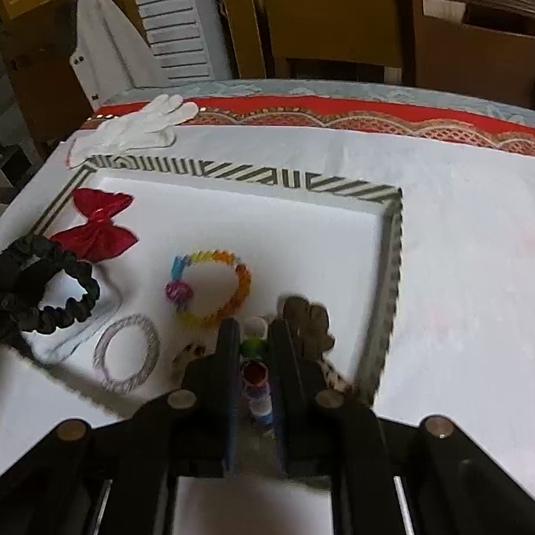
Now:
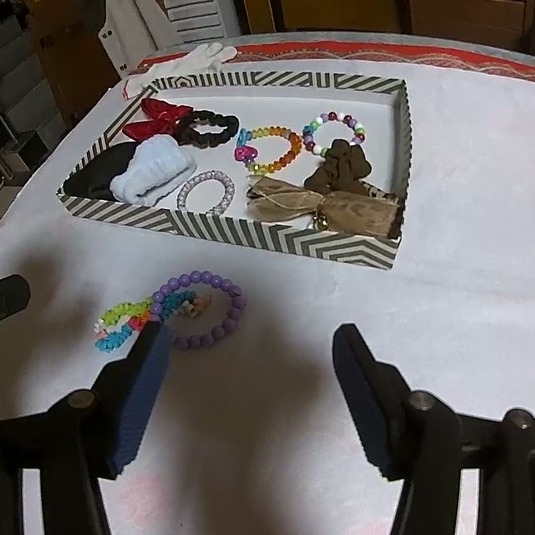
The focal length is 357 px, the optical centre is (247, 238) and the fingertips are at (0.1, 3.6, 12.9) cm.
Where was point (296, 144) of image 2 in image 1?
[244, 284]
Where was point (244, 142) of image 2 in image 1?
[179, 273]
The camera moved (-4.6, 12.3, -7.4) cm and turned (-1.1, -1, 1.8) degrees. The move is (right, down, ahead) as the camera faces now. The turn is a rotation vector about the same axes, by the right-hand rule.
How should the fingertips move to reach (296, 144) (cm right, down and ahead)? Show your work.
Same point in image 1: (244, 284)
Lens distortion: small
Corrected for the turn = (244, 284) rotated by (1.1, 1, -1.8) degrees = (252, 277)
Shift in y = 277 - 144 = 133 px
Pixels from centre = 277 - 238 = 39 px
Depth = (focal length * move down - pixels from centre * move ahead) / shift = (357 * 12.3 - 39 * (-7.4)) / 133 = (4391.1 - (-288.6)) / 133 = 4679.7 / 133 = 35.2 cm
Right of the camera: about 5.0 cm
Down from the camera: about -9.5 cm
Offset = (right, down, depth) - fingertips = (5.0, -9.5, 35.2) - (0.1, 3.6, 12.9) = (4.9, -13.1, 22.3) cm
Would closing now pinch that exact spot? no
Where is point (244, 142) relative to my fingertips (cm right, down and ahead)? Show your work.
Same point in image 1: (179, 273)
Lens distortion: small
Corrected for the turn = (179, 273) rotated by (1.1, 1, -1.8) degrees = (187, 268)
Shift in y = 268 - 142 = 126 px
Pixels from centre = 268 - 238 = 30 px
Depth = (focal length * move down - pixels from centre * move ahead) / shift = (357 * 12.3 - 30 * (-7.4)) / 126 = (4391.1 - (-222)) / 126 = 4613.1 / 126 = 36.6 cm
Right of the camera: about -0.3 cm
Down from the camera: about -10.1 cm
Offset = (right, down, depth) - fingertips = (-0.3, -10.1, 36.6) - (0.1, 3.6, 12.9) = (-0.4, -13.7, 23.7) cm
Would closing now pinch that exact spot? no
